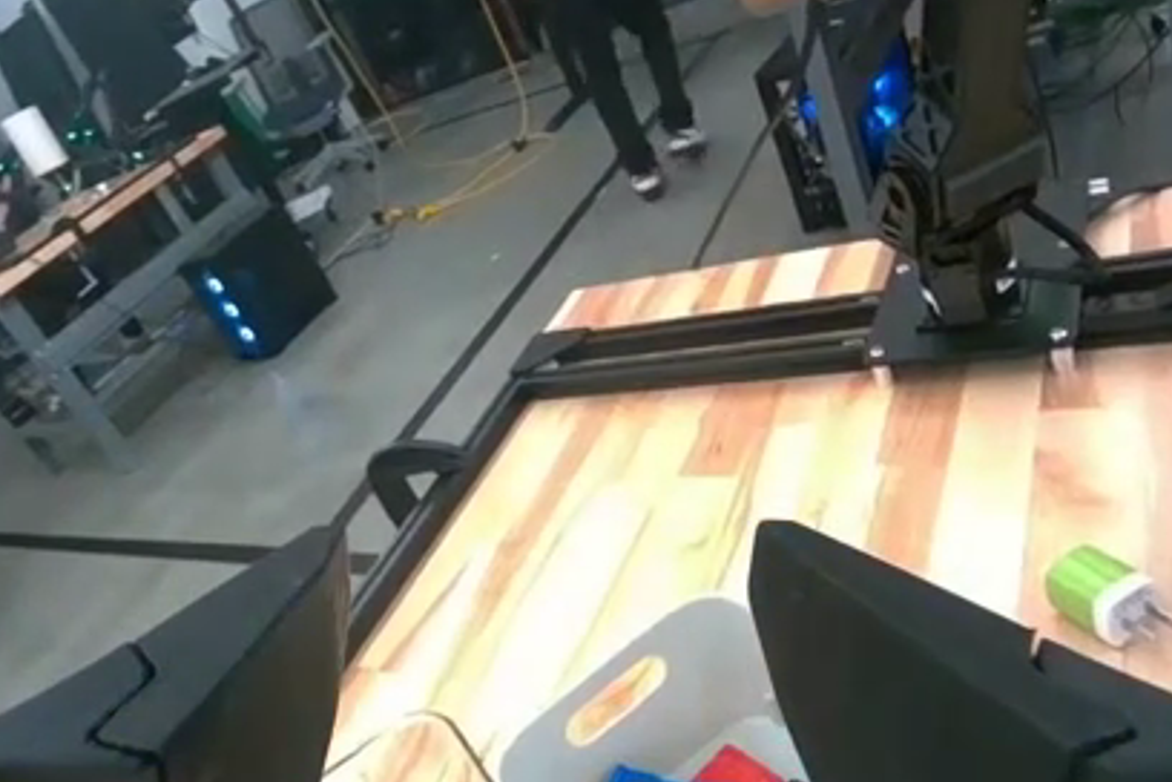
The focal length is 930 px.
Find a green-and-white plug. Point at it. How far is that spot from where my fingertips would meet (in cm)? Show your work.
Where the fingertips would meet: pixel (564, 566), depth ≈ 11.0 cm
Green-and-white plug: pixel (1107, 593), depth ≈ 42.0 cm
Ahead = object depth - fingertip depth = 42.0 - 11.0 = 31.0 cm
Right of the fingertips ≈ 27.7 cm
Down from the fingertips ≈ 6.8 cm
Total distance = √(ahead² + right² + down²) = √(31.0² + 27.7² + 6.8²) = 42.1 cm
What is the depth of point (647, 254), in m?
3.325
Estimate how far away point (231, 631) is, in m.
0.075
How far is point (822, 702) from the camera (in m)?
0.089
